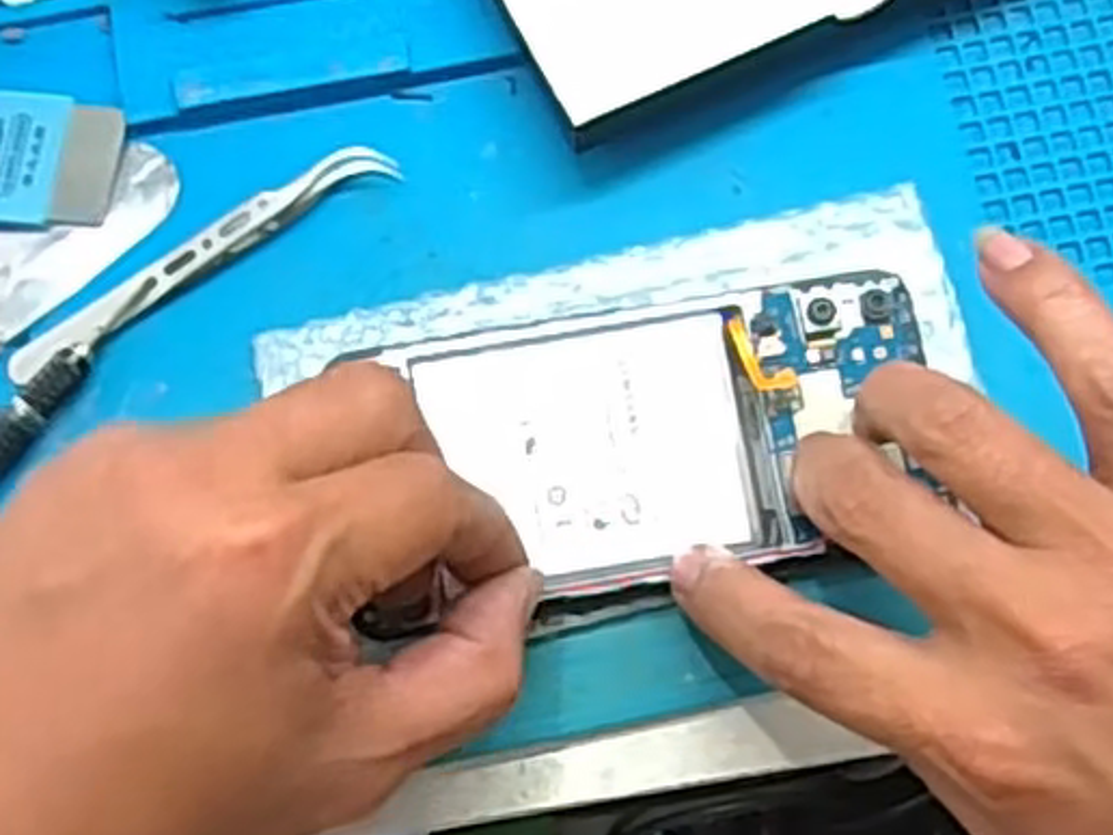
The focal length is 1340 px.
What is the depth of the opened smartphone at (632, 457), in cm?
34.0
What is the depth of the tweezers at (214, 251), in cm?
35.8
